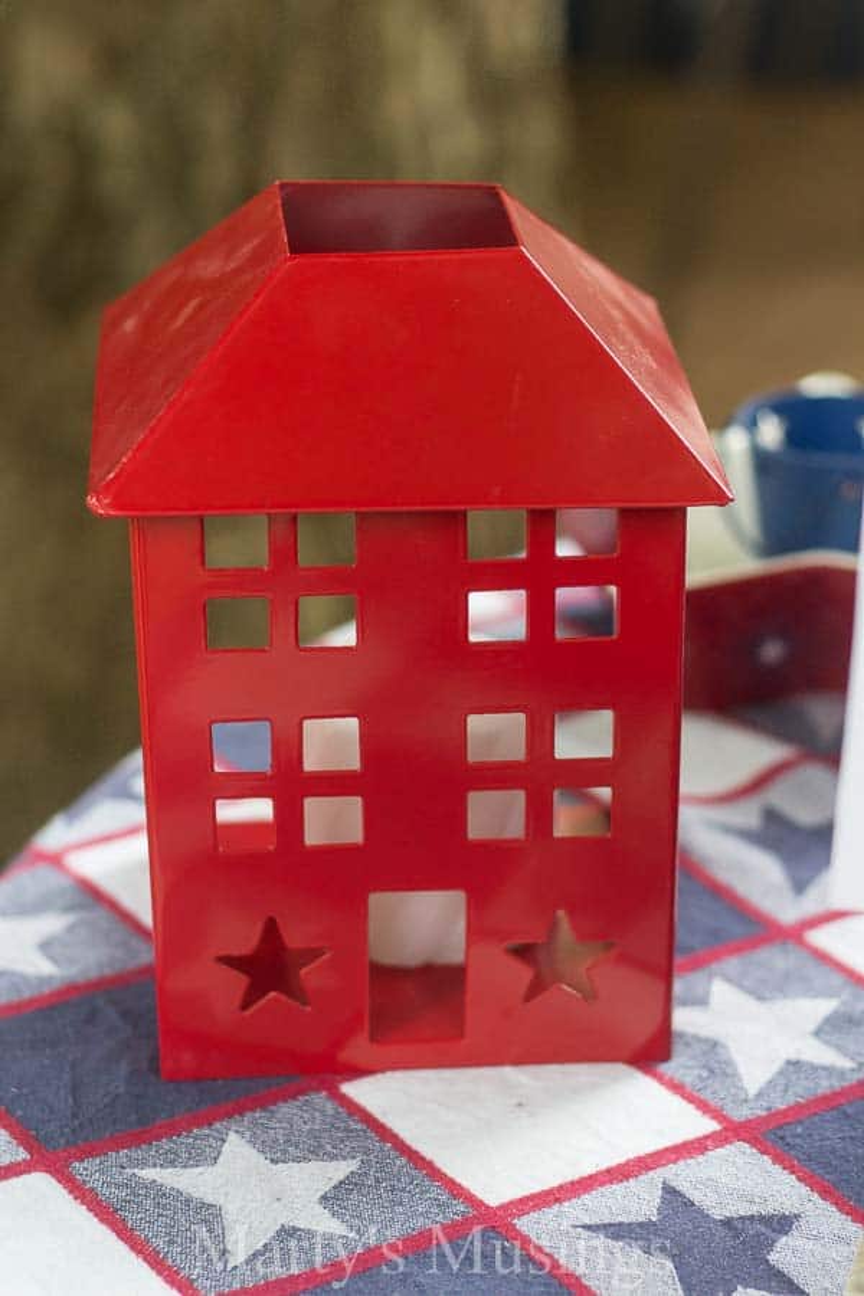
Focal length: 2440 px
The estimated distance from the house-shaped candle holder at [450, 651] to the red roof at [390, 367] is 8.2 centimetres.
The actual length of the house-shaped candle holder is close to 24.3 centimetres.
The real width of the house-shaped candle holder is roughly 14.9 centimetres.
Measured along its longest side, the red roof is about 15.3 centimetres.
